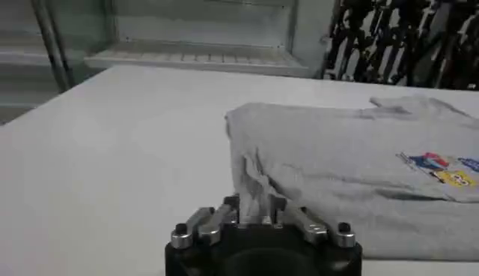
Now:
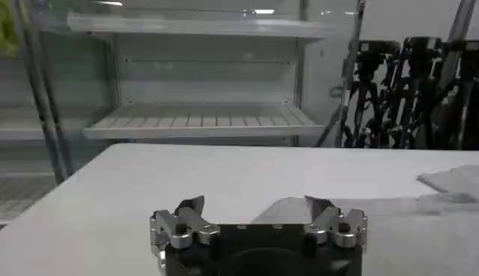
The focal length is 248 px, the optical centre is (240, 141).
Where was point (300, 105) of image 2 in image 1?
[291, 50]
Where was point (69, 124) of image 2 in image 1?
[71, 52]
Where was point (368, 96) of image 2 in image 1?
[355, 42]
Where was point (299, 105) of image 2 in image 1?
[289, 50]
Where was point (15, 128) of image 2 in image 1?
[20, 53]
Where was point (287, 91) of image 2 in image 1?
[280, 35]
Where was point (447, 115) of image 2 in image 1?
[429, 68]
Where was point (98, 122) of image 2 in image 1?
[97, 53]
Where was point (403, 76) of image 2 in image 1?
[391, 25]
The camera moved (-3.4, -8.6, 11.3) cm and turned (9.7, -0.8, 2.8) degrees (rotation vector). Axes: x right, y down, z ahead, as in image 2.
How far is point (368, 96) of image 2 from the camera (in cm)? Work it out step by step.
Match in image 1: (355, 42)
Lens distortion: small
Corrected for the turn = (355, 42) rotated by (-9.7, 0.8, -2.8) degrees = (349, 82)
Disparity in x = 349 - 368 = -19 px
Pixels from centre = 349 - 240 = 109 px
Depth = (focal length * move right - pixels from centre * move ahead) / disparity = (248 * (-3.4) - 109 * 11.3) / (-19) = (-843.2 - 1231.7) / (-19) = -2074.9 / (-19) = 109.2 cm
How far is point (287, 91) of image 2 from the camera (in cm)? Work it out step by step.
Match in image 1: (280, 35)
Lens distortion: small
Corrected for the turn = (280, 35) rotated by (-9.7, 0.8, -2.8) degrees = (277, 80)
Disparity in y = 80 - 91 = -11 px
Pixels from centre = 80 - 141 = -61 px
Depth = (focal length * move down - pixels from centre * move ahead) / disparity = (248 * (-8.6) - (-61) * 11.3) / (-11) = (-2132.8 - (-689.3)) / (-11) = -1443.5 / (-11) = 131.2 cm
